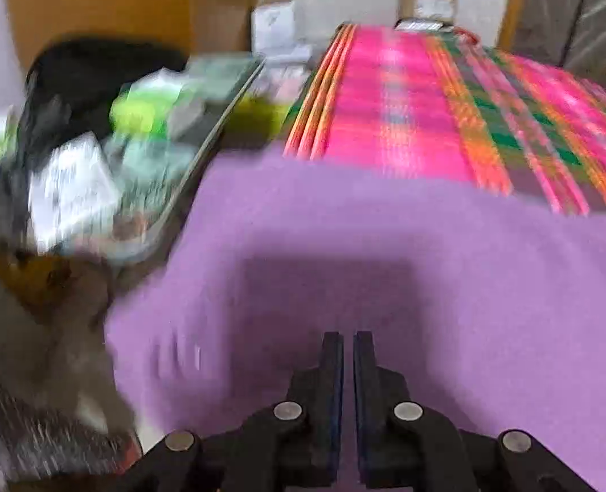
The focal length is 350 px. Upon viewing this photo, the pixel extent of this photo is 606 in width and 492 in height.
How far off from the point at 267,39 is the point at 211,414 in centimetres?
132.7

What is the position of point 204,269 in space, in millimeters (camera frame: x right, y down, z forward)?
(-51, 12, 175)

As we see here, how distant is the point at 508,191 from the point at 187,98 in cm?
46.3

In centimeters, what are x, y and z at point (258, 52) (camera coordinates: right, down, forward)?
(-18.8, -73.2, 118.3)

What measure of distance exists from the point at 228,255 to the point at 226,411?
8.6 centimetres

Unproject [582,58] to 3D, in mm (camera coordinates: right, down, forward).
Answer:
(1348, -961, 1130)

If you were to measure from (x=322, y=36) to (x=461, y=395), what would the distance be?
1.421 meters

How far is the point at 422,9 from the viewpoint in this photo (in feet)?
3.112

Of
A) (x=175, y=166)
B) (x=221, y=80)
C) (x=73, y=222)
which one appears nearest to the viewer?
(x=73, y=222)

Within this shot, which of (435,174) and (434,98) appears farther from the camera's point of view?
(434,98)

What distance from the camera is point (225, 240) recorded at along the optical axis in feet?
0.621

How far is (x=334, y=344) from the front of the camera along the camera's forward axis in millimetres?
114

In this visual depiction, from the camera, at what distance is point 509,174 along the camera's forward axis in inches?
9.53

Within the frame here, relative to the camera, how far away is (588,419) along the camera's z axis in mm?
100

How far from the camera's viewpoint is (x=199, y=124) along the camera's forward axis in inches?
20.58

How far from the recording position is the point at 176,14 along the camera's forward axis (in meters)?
0.740

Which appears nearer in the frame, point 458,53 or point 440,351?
point 440,351

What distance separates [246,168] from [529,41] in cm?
171.1

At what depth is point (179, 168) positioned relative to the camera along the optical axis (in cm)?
44.7

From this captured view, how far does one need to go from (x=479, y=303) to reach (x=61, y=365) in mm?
1131

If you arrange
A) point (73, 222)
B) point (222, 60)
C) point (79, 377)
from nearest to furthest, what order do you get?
point (73, 222) < point (222, 60) < point (79, 377)

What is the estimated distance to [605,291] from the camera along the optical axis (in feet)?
0.451
